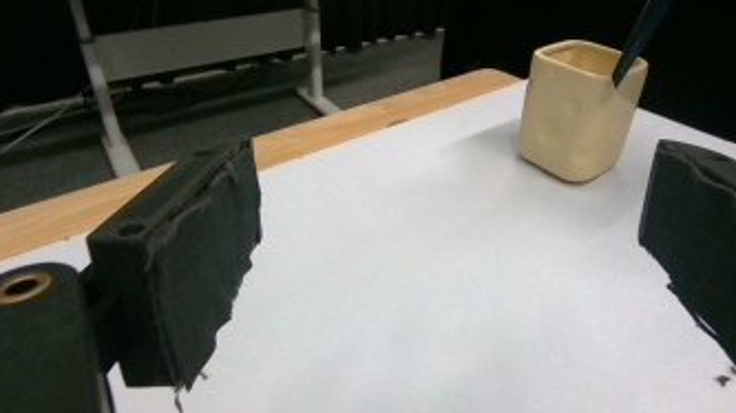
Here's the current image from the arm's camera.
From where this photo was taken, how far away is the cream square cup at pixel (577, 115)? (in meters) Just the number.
0.417
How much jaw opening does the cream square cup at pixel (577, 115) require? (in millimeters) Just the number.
99
